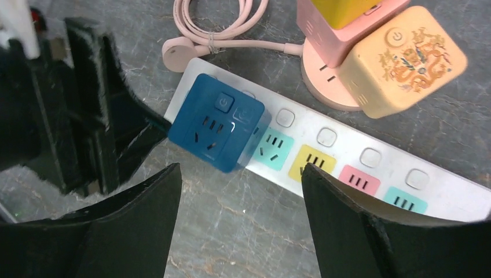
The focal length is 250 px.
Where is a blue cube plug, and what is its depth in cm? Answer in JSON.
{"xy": [219, 127], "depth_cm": 18.7}
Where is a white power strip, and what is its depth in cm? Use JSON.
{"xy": [420, 186], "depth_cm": 21.4}
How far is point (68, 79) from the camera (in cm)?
13.1
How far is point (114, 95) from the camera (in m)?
0.143
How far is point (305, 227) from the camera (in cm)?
26.0
